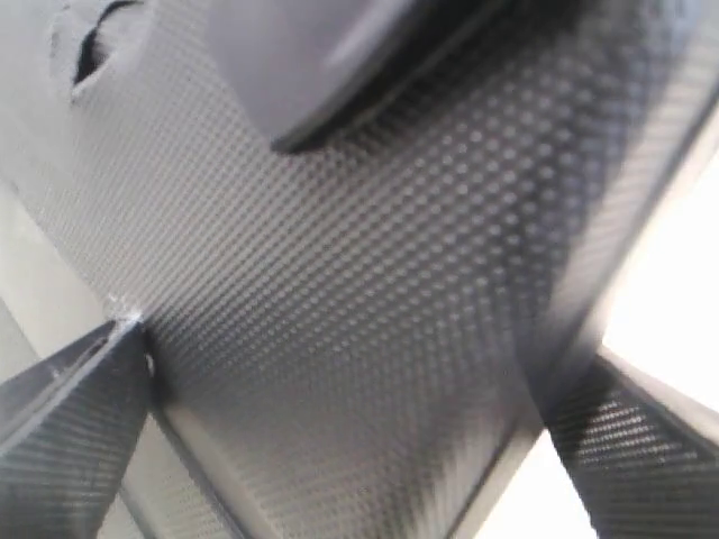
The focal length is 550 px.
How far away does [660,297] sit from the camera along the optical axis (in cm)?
25.1

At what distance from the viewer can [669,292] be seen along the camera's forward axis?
0.251 m

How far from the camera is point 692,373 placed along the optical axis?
22.9 cm
